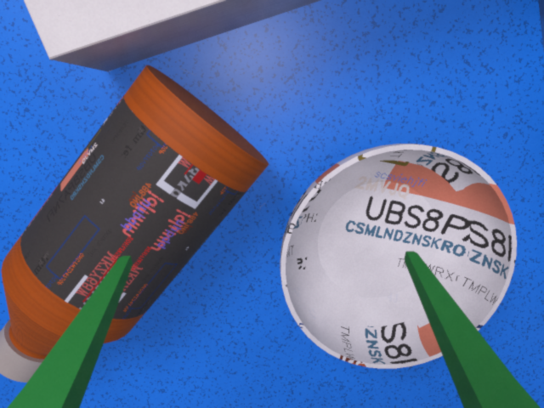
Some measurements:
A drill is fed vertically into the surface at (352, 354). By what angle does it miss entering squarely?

86°.

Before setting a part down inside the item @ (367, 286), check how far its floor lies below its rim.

3 cm.

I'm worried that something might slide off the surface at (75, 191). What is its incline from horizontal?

42°.

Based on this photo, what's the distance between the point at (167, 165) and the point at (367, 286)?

14 cm.

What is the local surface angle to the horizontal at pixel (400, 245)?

0°.

